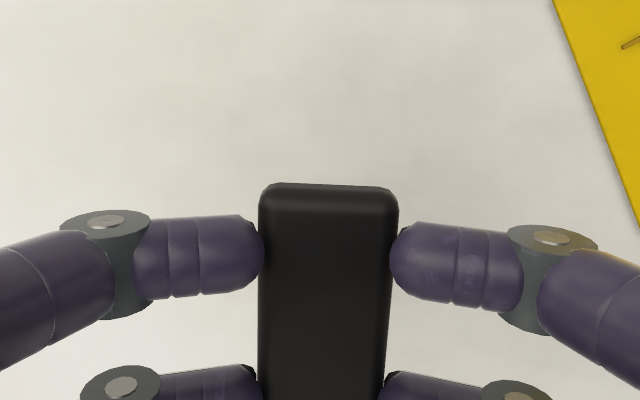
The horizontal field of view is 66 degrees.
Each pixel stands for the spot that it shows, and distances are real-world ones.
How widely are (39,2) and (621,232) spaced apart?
0.928ft

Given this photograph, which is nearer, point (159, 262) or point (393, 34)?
point (159, 262)

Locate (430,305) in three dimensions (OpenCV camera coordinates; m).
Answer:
(0.056, 0.053, 0.252)

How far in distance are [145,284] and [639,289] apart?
98mm

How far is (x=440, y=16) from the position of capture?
0.210 metres

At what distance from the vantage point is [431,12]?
0.210m

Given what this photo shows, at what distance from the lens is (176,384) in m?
0.128

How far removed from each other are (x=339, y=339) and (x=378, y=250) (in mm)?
27

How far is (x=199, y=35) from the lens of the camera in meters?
0.214

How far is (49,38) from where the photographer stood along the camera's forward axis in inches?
8.49

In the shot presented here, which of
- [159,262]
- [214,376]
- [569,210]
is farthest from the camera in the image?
[569,210]

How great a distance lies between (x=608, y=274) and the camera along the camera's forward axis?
0.314 ft

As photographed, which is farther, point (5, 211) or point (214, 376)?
point (5, 211)

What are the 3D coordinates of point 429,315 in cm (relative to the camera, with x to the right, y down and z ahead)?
(5.6, 5.9, 25.3)

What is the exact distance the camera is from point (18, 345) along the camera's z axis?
8.8 centimetres

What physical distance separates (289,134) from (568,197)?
13.4 cm

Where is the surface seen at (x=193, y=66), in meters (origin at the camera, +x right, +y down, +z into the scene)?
(-0.055, -0.059, 0.218)

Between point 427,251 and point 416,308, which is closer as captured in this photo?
point 427,251

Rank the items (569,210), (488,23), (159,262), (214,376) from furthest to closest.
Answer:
(569,210)
(488,23)
(214,376)
(159,262)

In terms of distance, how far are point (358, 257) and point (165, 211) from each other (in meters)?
0.142

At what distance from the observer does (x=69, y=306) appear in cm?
9.5

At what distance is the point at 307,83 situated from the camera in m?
0.220

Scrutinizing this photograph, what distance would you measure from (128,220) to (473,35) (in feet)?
0.541
